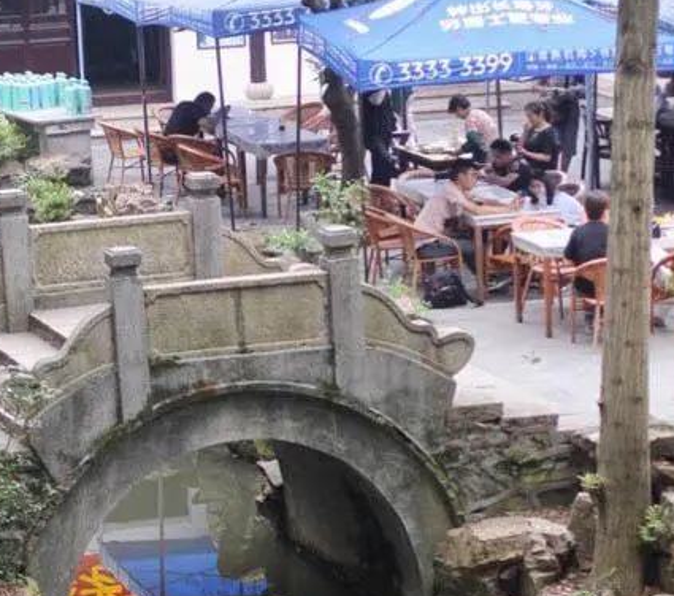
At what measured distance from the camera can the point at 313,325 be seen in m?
16.0

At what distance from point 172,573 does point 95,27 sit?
1191 cm

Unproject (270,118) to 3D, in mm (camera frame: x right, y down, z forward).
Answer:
(-711, -1917, 24874)

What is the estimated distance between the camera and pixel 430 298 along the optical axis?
761 inches

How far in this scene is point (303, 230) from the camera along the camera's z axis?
780 inches

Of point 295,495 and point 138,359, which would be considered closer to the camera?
point 138,359

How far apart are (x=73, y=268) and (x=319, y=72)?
6.98 m

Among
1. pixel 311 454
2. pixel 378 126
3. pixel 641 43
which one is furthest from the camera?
pixel 378 126

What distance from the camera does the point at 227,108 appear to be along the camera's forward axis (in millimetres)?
25200

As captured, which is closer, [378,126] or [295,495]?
[295,495]

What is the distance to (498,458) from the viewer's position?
54.1ft

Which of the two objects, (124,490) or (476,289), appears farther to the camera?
(476,289)

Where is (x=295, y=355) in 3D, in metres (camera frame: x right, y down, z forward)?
(-0.28, 0.39, 15.91)

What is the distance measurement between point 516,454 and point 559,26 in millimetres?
4509

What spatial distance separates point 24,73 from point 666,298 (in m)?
11.4

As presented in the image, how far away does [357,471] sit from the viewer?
1636 centimetres

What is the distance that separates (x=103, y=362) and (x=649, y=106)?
3.93 m

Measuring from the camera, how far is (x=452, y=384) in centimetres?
1622

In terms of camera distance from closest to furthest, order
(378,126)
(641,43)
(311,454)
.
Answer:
(641,43), (311,454), (378,126)

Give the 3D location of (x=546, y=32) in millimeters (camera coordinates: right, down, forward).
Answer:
(1744, -2213, 19355)

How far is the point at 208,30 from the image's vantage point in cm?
2161

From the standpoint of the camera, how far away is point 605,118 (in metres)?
24.0

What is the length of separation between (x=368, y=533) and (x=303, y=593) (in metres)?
1.14
